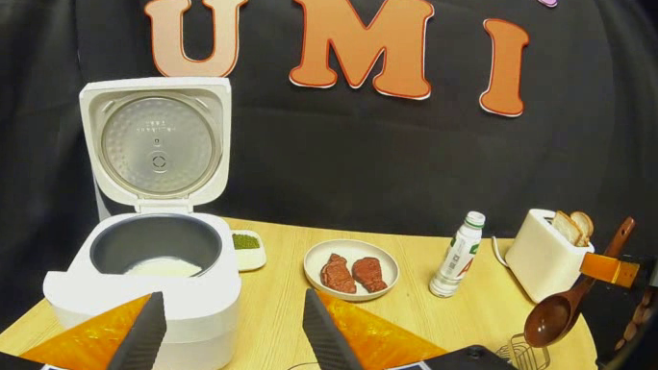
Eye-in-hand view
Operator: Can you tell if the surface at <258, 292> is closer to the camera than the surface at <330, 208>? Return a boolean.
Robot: True
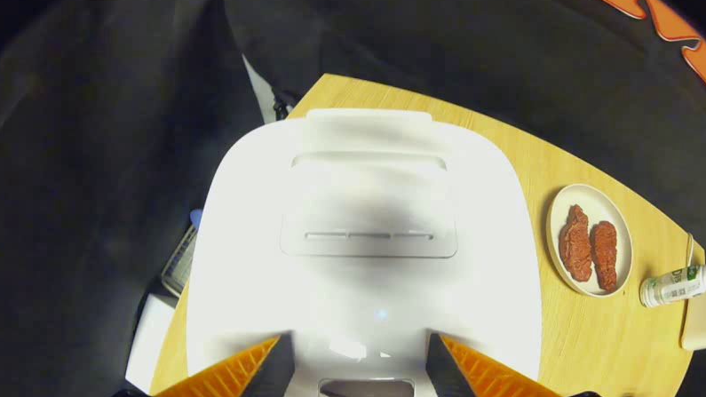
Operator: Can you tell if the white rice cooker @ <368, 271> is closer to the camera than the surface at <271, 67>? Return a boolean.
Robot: True
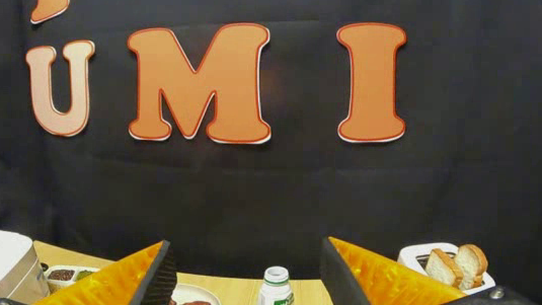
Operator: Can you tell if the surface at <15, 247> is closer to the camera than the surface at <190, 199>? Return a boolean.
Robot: True
